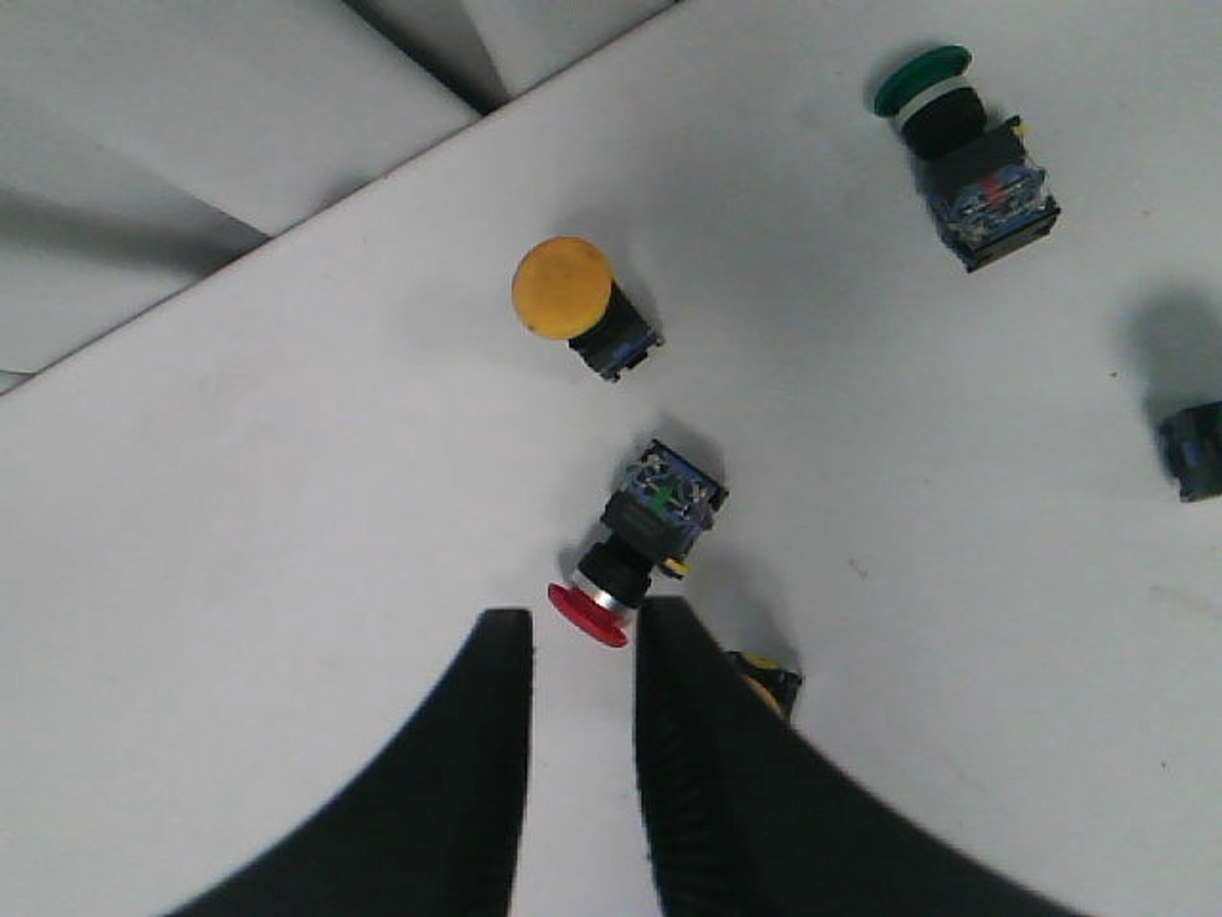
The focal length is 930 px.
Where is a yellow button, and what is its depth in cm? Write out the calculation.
Pixel: (562, 281)
Opposite edges: (562, 237), (562, 339)
Size in pixels = 339 - 237 = 102 px
Physical size: about 3.7 cm
Distance from the camera = focal length * physical size / size in pixels = 930 * 3.7 / 102 = 33.7 cm
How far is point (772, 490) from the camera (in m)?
0.38
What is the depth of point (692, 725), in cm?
8.9
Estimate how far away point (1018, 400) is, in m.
0.36
